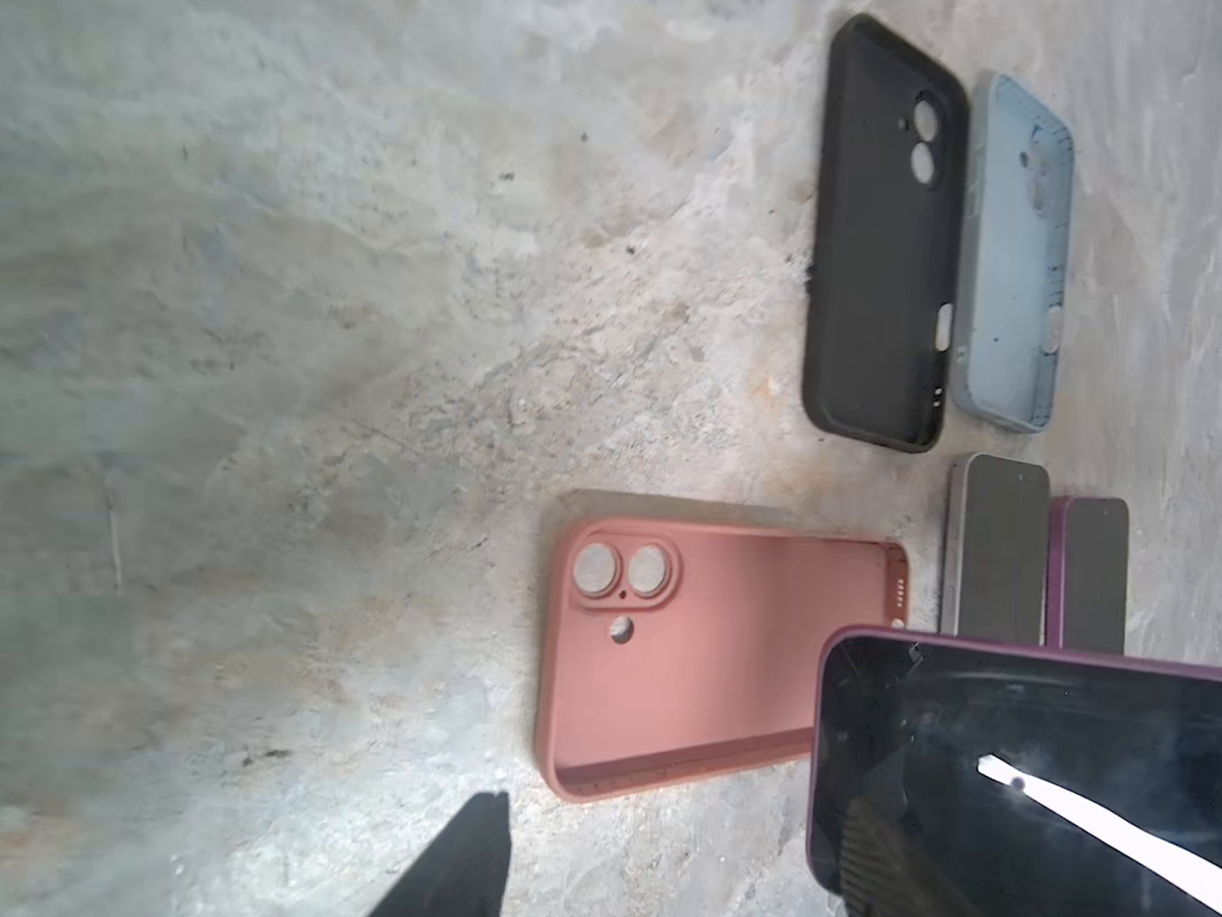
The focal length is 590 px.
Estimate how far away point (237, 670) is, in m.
0.130
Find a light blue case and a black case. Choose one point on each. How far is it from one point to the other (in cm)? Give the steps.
Light blue case: at (1010, 295), depth: about 29.2 cm
Black case: at (886, 232), depth: about 24.0 cm
Difference across the image: about 8.0 cm
Depth difference = 29.2 - 24.0 = 5.2 cm
Straight-line distance = sqrt(difference across the image^2 + depth difference^2) = sqrt(8.0^2 + 5.2^2) = 9.5 cm
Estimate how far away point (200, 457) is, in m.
0.127
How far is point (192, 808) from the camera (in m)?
0.126
